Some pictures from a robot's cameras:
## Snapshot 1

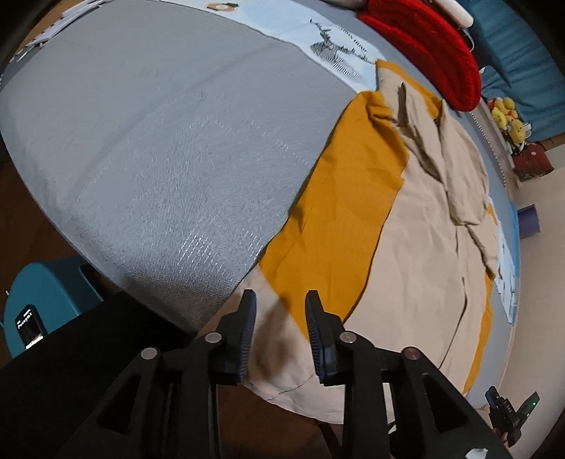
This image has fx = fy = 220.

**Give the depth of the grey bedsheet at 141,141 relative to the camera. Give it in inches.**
5.9

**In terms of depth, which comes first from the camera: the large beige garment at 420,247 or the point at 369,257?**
point at 369,257

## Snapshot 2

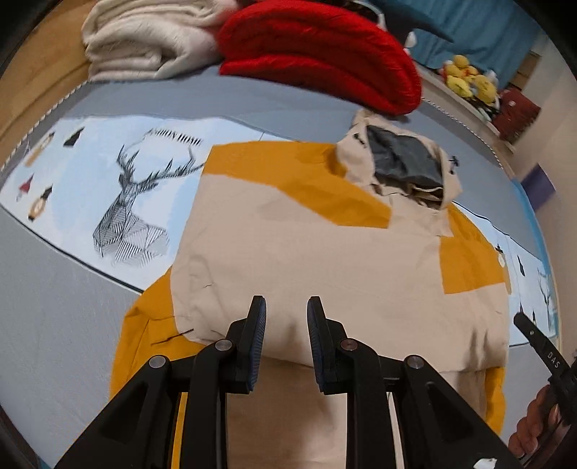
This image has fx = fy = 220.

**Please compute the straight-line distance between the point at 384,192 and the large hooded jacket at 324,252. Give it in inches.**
6.6

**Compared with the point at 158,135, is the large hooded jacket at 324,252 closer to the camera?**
yes

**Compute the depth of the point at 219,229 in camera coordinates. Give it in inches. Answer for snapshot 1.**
6.5

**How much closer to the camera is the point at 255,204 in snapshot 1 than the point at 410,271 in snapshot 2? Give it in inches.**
3.2

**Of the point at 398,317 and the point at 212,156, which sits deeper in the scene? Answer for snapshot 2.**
point at 212,156

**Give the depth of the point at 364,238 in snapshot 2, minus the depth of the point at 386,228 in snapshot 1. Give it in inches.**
1.5

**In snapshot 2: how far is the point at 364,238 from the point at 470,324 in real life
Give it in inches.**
9.3

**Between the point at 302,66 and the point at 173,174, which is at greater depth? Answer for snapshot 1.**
point at 302,66

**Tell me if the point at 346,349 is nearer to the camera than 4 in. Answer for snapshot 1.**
yes

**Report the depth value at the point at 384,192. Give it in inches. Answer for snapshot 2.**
12.8

